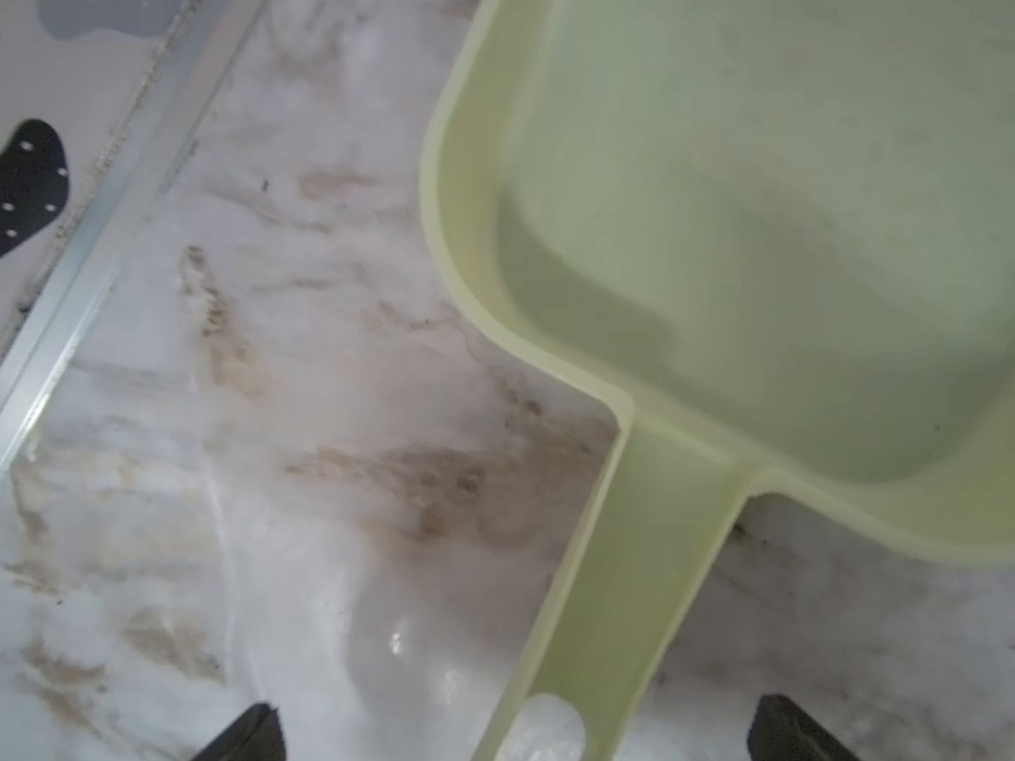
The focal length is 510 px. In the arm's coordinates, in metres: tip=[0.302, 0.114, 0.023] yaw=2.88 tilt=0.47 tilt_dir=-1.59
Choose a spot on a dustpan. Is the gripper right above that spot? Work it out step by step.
Dustpan: at (817, 243)
Where the gripper would land: (519, 694)
Gap right in the picture ≈ 0.059 m
Gap up in the picture ≈ 0.088 m
Picture right, in the arm's axes = (cos(yaw), sin(yaw)) = (cos(2.88), sin(2.88)) = (-0.966, 0.259)
Picture up, in the arm's axes = (-sin(yaw), cos(yaw)) = (-0.259, -0.966)
Move = gap right × picture right + gap up × picture up = 0.059 × (-0.966, 0.259) + 0.088 × (-0.259, -0.966) = (-0.080, -0.070) m
Goal = tip + move = (0.302, 0.114) + (-0.080, -0.070) = (0.222, 0.044) m
Distance to move = √((-0.080)² + (-0.070)²) = 0.106 m
Lined up (within 0.02 m)? 0.106 ≥ 0.02, so no
